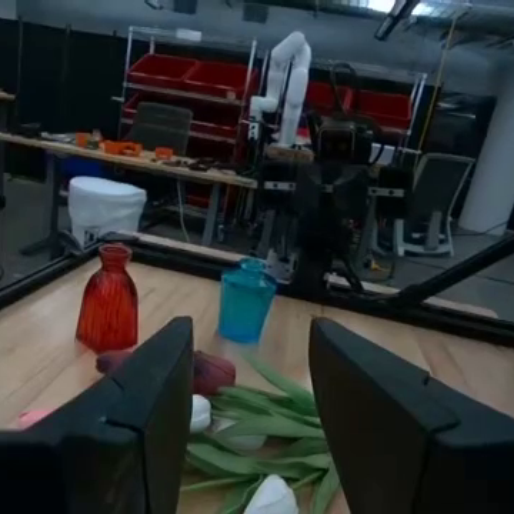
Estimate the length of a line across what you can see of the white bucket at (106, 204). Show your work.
Physical size ~ 40.3 cm
Opposite edges: (70, 211), (142, 211)
Size in the image = 142 - 70 = 72 px
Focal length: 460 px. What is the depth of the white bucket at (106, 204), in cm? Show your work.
Depth = focal length * physical size / size in the image = 460 * 40.3 / 72 = 257.5 cm
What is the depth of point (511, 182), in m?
4.734
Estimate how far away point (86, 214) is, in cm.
260.9
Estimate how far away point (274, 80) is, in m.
2.521
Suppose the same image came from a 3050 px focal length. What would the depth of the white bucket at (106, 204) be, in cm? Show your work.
Depth = focal length * physical size / size in the image = 3050 * 40.3 / 72 = 1707.2 cm
